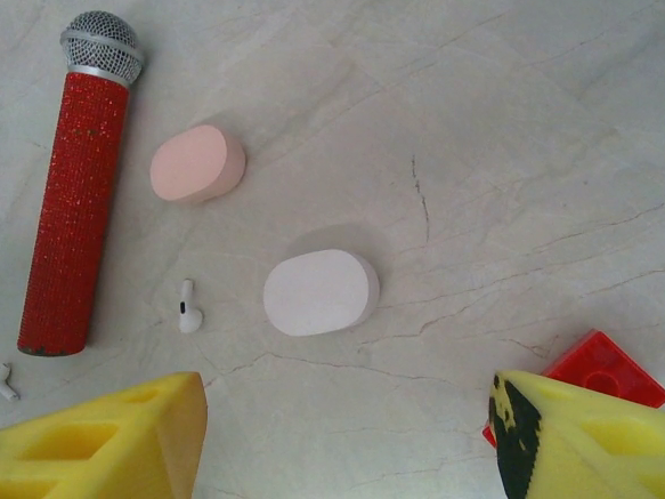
> Which of the red brick at <601, 373> or the red microphone survives longer if the picture is cropped upward from its bottom?
A: the red brick
B: the red microphone
B
> If a plate must go to the right of both the red microphone and the white earbud at <188, 308> in the image, which one must it go beside, the red microphone or the white earbud at <188, 308>?
A: the white earbud
B: the red microphone
A
> Which direction should the red microphone be nudged, left or right, to bring it sideways toward the white earbud at <188, 308> in the picture?
A: right
B: left
A
> A card covers exactly one half of the image, right or left. Which half must it be if the pink case at <196, 163> is hidden?
A: left
B: right
A
